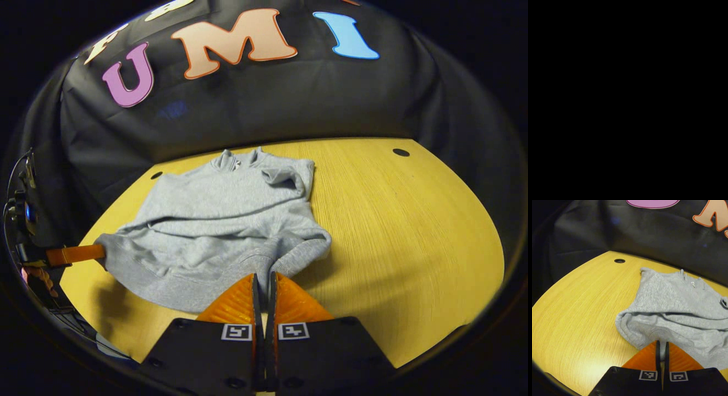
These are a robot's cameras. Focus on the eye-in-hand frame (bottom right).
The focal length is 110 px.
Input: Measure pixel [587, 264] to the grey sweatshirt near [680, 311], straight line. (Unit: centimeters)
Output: 43.3
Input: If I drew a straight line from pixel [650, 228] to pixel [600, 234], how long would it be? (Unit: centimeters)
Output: 28.1
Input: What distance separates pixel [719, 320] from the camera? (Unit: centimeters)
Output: 21.5
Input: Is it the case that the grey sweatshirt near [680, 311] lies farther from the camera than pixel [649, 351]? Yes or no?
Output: Yes.
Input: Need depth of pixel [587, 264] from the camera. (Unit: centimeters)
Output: 43.0
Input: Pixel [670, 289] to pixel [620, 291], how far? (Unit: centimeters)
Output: 14.3
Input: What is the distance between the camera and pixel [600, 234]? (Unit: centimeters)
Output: 48.7
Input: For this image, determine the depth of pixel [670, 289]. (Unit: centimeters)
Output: 25.8
